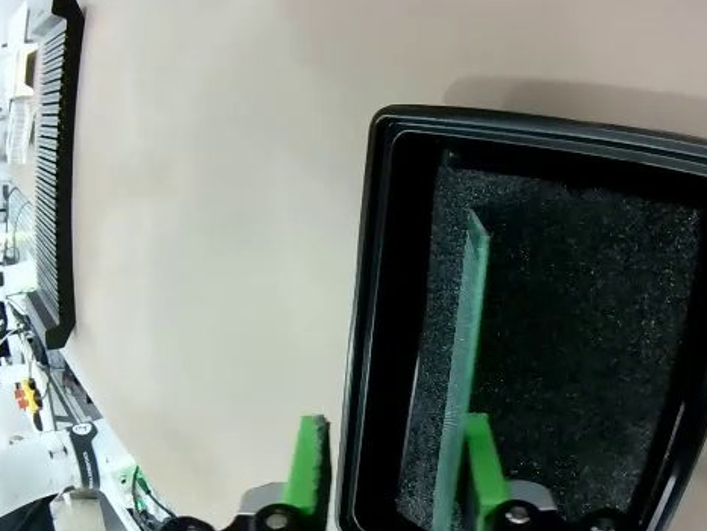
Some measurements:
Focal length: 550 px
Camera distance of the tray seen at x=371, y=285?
20.7cm

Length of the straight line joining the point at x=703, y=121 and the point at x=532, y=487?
11.6cm

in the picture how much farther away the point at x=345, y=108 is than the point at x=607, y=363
9.5cm

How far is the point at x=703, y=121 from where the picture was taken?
13.5cm

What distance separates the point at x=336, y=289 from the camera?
26.9cm

